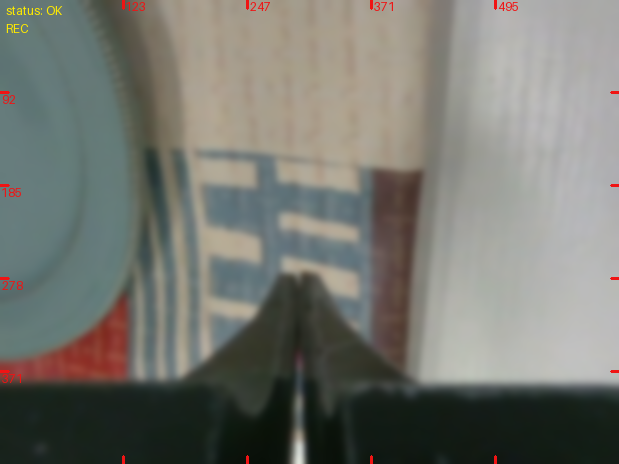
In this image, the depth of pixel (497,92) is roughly 0.168 meters.
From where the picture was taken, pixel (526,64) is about 0.163 meters away.
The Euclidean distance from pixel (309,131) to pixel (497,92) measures 0.060 meters.
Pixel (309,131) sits 0.181 meters from the camera.
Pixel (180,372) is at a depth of 0.231 meters.
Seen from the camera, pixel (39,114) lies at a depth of 0.199 meters.
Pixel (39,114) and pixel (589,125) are 0.188 meters apart.
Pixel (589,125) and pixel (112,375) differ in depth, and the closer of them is pixel (589,125).
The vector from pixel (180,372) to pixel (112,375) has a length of 0.038 meters.
